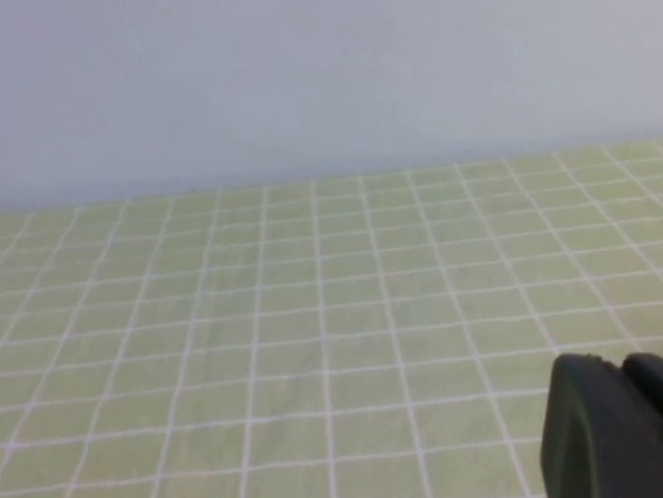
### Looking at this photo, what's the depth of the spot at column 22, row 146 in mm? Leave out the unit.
715

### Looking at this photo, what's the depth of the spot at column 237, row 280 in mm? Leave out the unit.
588

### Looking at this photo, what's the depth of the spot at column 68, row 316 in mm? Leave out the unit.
564

